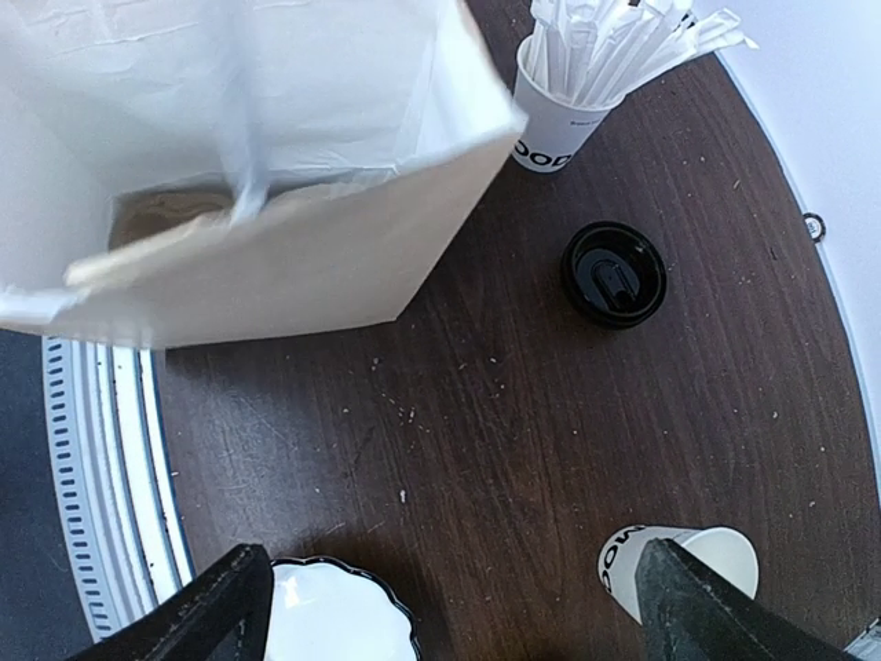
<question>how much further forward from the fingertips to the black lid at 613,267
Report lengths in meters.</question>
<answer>In the pointing direction, the distance still to close between the jaws and the black lid at 613,267 is 0.302m.</answer>
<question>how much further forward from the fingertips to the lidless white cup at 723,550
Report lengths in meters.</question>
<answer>In the pointing direction, the distance still to close between the jaws and the lidless white cup at 723,550 is 0.099m.</answer>
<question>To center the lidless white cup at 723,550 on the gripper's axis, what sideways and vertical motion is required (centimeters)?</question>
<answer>The alignment correction needed for the lidless white cup at 723,550 in gripper coordinates is 17.2cm right and 13.7cm down.</answer>
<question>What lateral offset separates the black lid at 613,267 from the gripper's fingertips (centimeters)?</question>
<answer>The left-right offset of the black lid at 613,267 with respect to the end effector is 13.7cm right.</answer>
